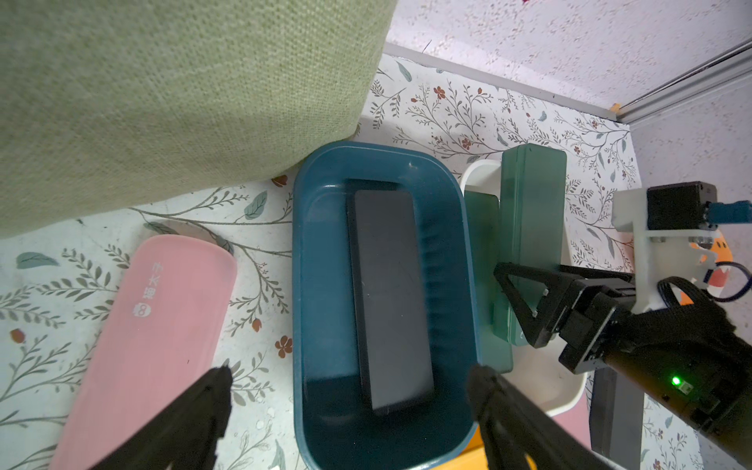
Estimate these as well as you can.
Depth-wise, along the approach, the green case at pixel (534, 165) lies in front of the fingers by 21 cm.
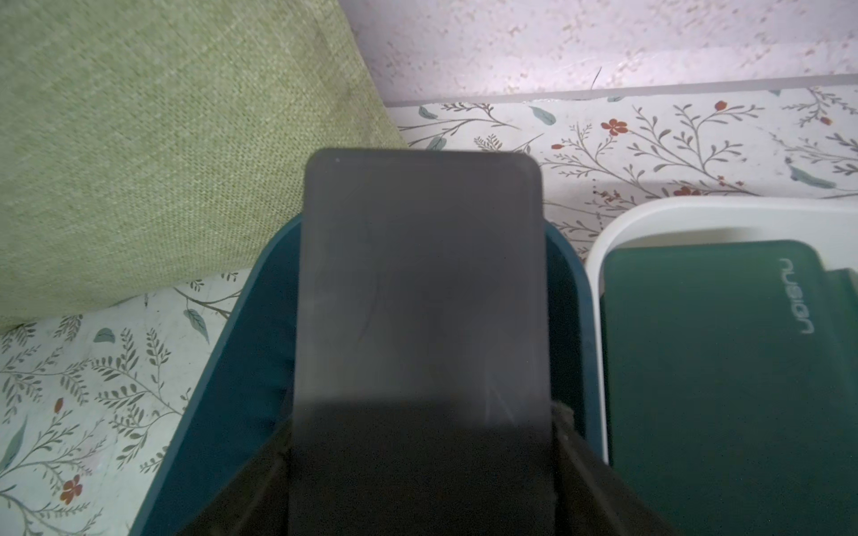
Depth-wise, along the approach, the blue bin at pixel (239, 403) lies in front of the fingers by 4 cm.
